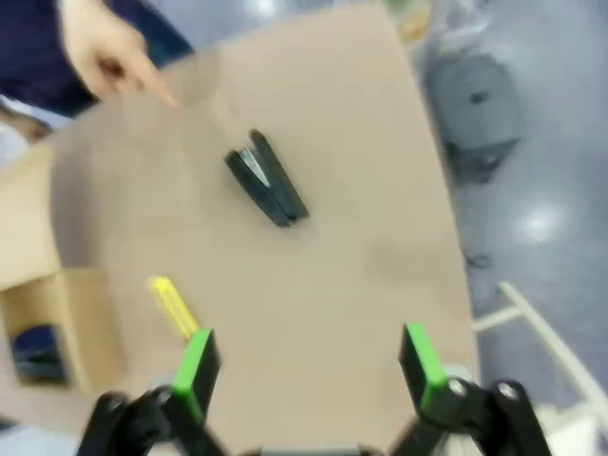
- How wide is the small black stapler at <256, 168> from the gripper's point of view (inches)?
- Somewhere near 1.9 inches.
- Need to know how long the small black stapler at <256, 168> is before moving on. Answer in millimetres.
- Roughly 108 millimetres at its longest.
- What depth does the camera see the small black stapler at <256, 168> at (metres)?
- About 0.394 metres.
